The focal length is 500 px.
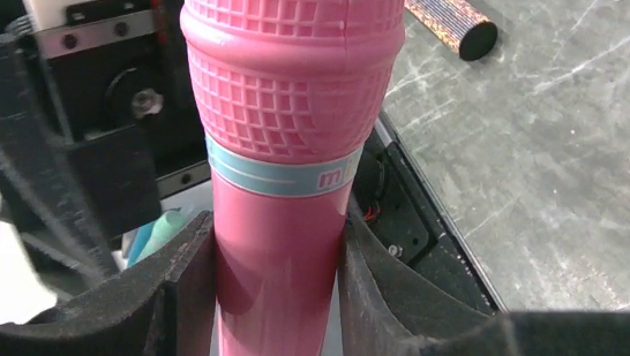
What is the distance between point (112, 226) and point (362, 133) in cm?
15.5

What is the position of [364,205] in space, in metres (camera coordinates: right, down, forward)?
(0.047, 0.026, 0.490)

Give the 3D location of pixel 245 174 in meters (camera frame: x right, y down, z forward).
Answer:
(-0.014, -0.001, 0.103)

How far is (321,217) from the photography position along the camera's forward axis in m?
0.11

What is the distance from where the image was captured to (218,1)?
83 mm

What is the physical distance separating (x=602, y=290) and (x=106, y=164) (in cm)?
30.6

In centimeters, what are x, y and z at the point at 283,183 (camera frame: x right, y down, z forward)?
(-0.7, 0.1, 10.3)

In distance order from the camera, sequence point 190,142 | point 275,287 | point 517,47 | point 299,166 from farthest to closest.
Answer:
point 517,47 → point 190,142 → point 275,287 → point 299,166

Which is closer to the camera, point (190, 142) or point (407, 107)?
point (190, 142)

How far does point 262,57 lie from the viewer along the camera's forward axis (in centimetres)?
8.4

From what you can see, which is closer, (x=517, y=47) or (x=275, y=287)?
(x=275, y=287)

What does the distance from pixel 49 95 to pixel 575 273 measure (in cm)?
33.0

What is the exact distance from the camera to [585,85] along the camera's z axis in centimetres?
36.1

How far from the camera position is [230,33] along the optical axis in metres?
0.09

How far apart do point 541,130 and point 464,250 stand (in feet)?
0.37

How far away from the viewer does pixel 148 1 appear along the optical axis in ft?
0.66

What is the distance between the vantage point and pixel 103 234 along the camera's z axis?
16.9 cm

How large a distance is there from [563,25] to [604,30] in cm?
3.2

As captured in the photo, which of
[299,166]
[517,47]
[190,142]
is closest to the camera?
[299,166]

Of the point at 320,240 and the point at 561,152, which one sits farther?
the point at 561,152

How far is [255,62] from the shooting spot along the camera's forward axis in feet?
0.28

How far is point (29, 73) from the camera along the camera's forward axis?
16.9cm

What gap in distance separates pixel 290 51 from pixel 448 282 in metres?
0.37
